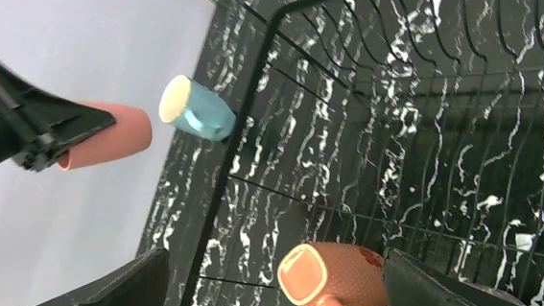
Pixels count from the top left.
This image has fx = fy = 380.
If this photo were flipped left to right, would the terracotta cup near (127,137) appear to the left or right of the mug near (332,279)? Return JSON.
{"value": "right"}
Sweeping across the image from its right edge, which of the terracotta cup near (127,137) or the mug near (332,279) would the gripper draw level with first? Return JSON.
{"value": "the mug"}
